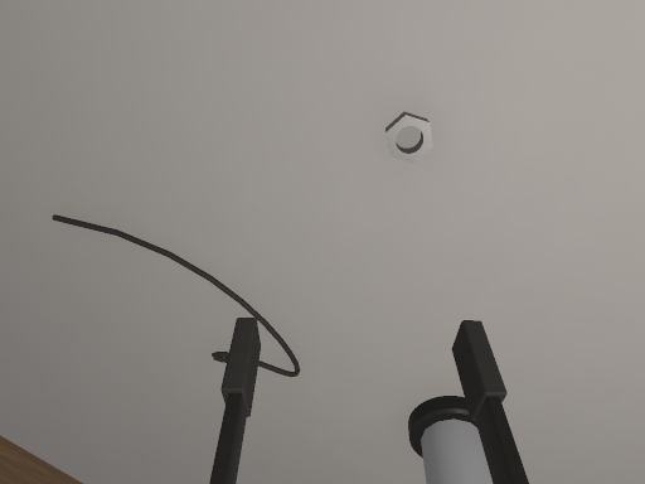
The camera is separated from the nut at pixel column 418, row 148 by 30.4 cm.
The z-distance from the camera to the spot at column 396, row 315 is 39.0 cm.
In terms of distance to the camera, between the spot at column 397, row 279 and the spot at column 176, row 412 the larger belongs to the spot at column 176, row 412.
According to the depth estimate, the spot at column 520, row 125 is 30.2 cm from the camera.
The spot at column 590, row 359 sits 38.8 cm from the camera.
